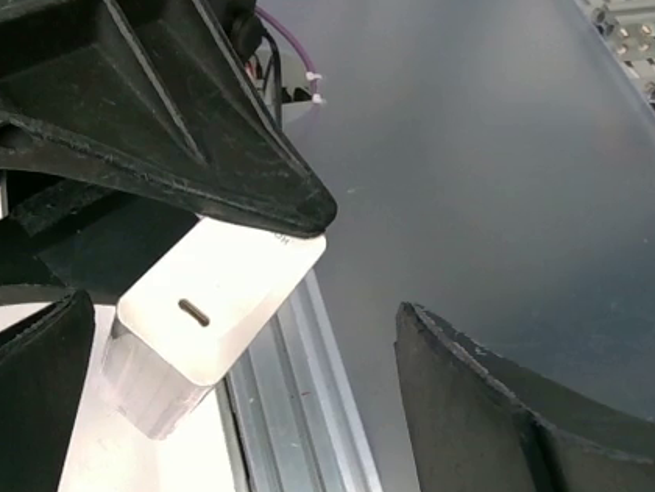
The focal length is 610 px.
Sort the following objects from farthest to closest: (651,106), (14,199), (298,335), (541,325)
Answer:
1. (651,106)
2. (541,325)
3. (298,335)
4. (14,199)

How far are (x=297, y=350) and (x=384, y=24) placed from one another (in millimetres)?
394

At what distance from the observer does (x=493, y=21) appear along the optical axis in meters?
0.72

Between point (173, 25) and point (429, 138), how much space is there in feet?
1.56

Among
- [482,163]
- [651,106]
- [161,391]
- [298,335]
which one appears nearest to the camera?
[161,391]

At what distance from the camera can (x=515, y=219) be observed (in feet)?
1.91

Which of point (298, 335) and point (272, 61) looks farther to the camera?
point (272, 61)

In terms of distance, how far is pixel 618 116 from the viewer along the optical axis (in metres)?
0.68

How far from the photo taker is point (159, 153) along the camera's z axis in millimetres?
146

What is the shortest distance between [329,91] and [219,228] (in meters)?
0.49

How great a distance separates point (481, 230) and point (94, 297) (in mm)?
437

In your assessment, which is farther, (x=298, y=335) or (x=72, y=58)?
(x=298, y=335)

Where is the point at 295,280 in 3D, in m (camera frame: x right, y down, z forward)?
(-0.008, 0.009, 0.155)

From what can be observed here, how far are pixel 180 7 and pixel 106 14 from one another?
0.070ft

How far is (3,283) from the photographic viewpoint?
178mm

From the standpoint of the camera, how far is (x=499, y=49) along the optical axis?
2.284ft

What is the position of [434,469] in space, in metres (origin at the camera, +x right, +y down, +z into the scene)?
(0.020, 0.042, 0.117)

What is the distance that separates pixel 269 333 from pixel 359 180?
173 mm

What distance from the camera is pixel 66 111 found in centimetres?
14.0

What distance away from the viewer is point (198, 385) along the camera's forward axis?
13.1 centimetres

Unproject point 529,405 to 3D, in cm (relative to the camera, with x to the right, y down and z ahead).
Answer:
(2.8, 2.2, 8.8)

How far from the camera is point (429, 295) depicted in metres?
0.53
